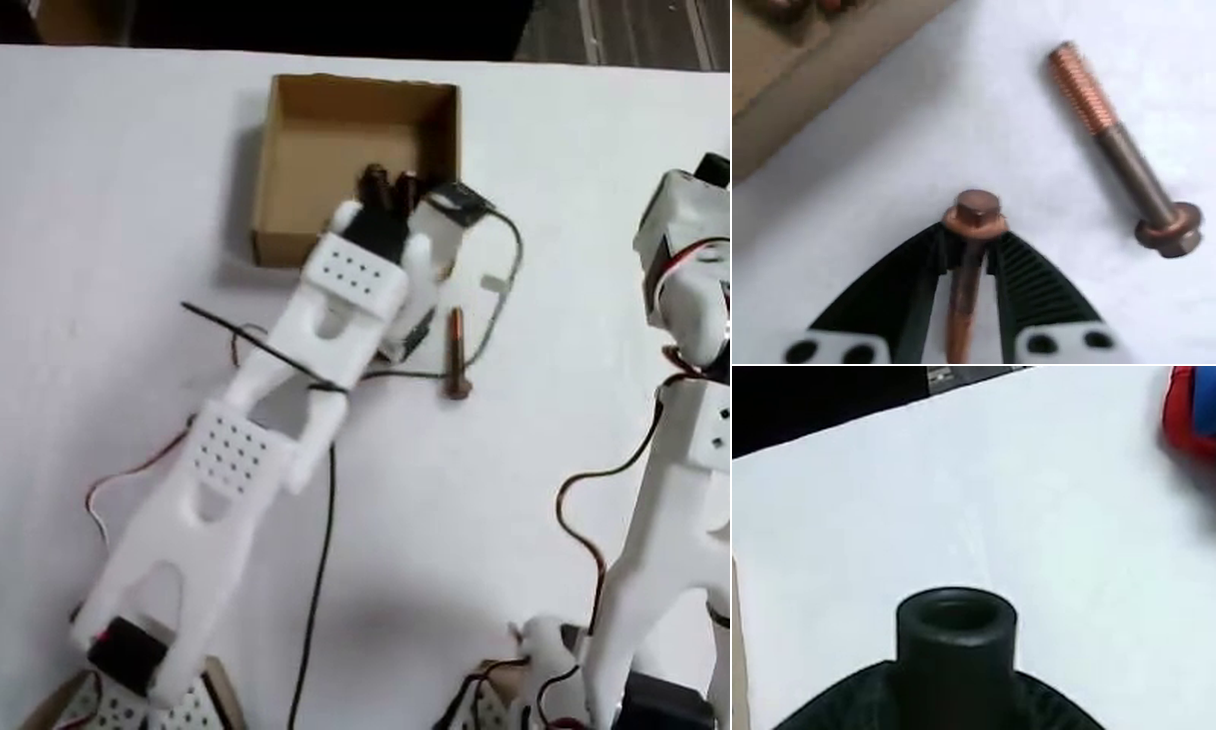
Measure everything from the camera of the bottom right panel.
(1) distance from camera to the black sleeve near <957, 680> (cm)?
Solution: 12.1 centimetres
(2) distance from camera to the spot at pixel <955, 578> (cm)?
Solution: 38.7 centimetres
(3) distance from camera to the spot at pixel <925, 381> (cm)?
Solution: 115.0 centimetres
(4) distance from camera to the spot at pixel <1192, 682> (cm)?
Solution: 33.7 centimetres
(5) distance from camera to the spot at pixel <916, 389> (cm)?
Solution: 115.8 centimetres
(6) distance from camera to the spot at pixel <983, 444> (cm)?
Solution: 43.8 centimetres
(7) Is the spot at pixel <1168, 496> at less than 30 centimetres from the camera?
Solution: no
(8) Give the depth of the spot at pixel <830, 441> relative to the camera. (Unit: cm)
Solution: 45.5 centimetres
